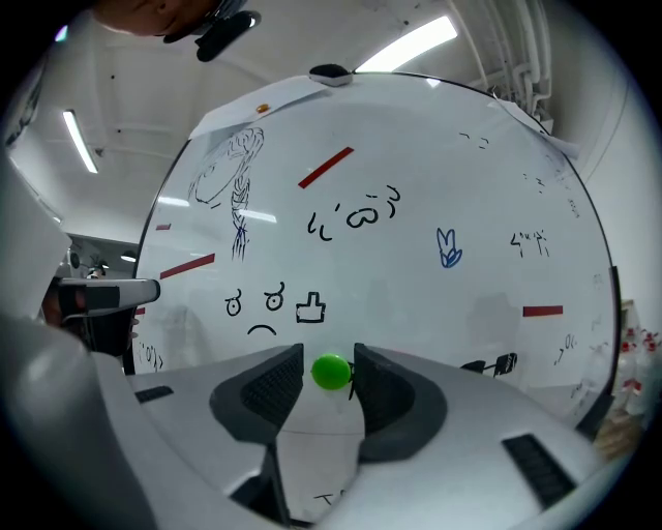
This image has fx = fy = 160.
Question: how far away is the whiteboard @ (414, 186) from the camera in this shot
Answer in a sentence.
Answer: The picture puts the whiteboard @ (414, 186) at a depth of 13.8 centimeters.

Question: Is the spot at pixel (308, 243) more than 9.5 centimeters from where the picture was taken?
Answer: yep

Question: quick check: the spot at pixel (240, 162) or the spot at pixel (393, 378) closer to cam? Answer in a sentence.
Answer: Comparing the spot at pixel (240, 162) and the spot at pixel (393, 378), the smaller distance from the camera belongs to the spot at pixel (393, 378).

